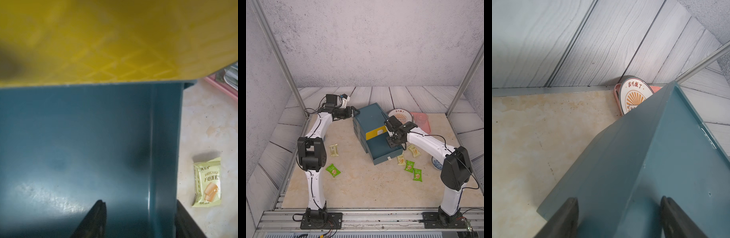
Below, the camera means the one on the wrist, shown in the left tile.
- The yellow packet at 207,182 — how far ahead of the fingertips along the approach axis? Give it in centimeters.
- I'd say 10.1 cm.
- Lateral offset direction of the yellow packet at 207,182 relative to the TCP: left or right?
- Right, that's it.
